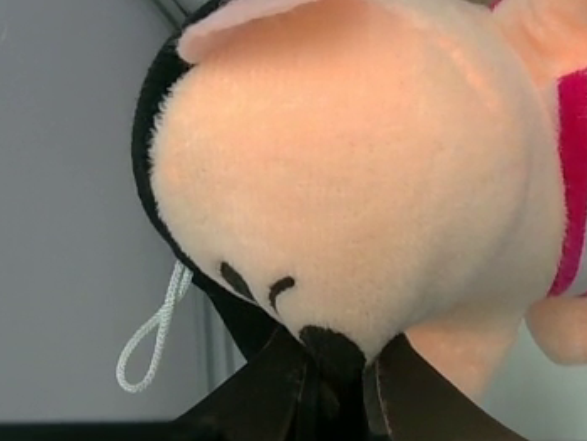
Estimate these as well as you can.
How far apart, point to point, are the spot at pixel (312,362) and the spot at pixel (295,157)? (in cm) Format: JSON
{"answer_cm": 3.2}

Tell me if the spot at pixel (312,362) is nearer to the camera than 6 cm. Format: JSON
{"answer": false}

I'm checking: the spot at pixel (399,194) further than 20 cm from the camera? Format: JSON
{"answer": false}

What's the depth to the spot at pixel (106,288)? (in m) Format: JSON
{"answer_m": 0.610}

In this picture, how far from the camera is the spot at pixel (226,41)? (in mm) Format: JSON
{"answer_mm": 99}

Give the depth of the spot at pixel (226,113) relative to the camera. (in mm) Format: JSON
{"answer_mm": 98}

